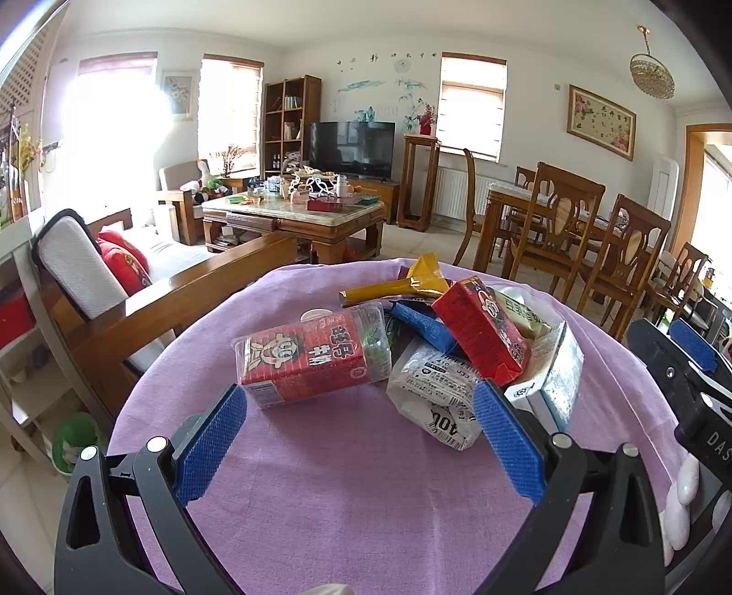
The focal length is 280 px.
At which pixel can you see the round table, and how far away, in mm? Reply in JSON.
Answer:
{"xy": [320, 480], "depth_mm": 150}

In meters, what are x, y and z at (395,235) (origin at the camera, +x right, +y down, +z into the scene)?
(0.374, -0.733, 2.852)

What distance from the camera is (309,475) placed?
0.499ft

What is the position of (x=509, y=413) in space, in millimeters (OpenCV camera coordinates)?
(49, 35, 79)

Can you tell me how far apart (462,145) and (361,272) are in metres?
3.414

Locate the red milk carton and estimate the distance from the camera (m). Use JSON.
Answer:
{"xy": [304, 361], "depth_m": 0.179}

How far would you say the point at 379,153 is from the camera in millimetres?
3087

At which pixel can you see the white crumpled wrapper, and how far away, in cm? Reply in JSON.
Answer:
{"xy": [435, 403], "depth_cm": 16.4}

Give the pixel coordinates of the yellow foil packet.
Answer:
(411, 279)

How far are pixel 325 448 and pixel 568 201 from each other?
165.4 centimetres

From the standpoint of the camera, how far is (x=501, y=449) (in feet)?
0.254

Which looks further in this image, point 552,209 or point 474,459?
point 552,209

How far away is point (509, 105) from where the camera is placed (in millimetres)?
2336

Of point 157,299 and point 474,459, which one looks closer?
point 474,459

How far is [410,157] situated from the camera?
2.877 metres

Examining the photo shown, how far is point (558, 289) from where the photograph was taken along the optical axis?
2027 millimetres

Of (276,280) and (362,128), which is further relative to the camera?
(362,128)

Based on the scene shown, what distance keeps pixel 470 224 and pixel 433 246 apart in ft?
2.439

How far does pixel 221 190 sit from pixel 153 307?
2595 millimetres

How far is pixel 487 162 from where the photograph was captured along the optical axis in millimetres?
2817

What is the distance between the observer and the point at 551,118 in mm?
2148
